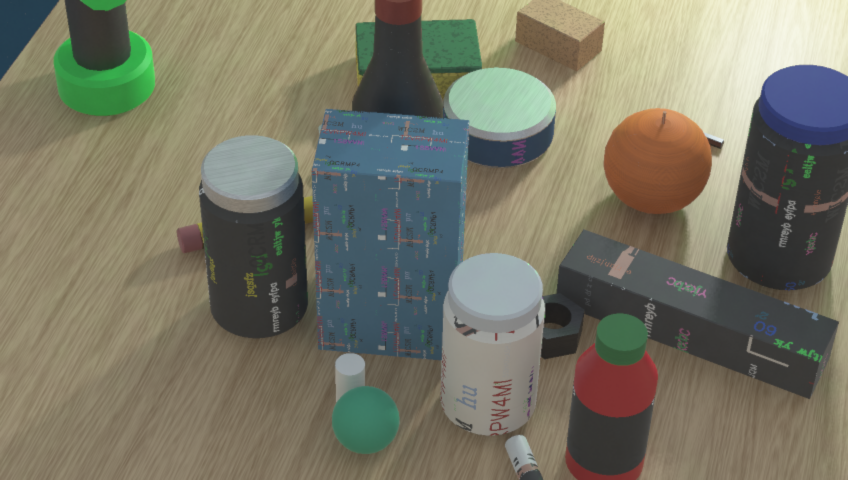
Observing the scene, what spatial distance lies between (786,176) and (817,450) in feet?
0.587

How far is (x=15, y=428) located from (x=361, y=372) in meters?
0.226

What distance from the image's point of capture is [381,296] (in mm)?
1124

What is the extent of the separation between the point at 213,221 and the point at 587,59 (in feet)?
1.360

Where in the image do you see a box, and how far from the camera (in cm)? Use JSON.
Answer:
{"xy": [387, 229], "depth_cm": 108.2}

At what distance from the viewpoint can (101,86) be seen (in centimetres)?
131.4

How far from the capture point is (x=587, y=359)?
103.8 centimetres

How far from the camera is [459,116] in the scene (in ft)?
4.235

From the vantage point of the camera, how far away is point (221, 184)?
1088 mm

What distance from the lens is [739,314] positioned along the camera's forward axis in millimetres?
1145

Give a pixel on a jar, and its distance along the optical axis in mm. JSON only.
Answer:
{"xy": [491, 344], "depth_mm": 1049}

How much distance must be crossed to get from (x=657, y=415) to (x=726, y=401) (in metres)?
0.048

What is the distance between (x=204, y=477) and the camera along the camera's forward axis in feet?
3.569

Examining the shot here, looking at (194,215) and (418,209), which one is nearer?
(418,209)

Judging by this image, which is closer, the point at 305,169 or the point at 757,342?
the point at 757,342

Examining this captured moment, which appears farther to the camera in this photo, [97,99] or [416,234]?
[97,99]

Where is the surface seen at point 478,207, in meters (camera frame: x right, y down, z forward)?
(0.040, -0.024, 1.271)

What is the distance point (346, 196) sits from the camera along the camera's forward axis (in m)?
1.066

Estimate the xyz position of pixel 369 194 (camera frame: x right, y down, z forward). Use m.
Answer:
(-0.033, -0.028, 1.063)
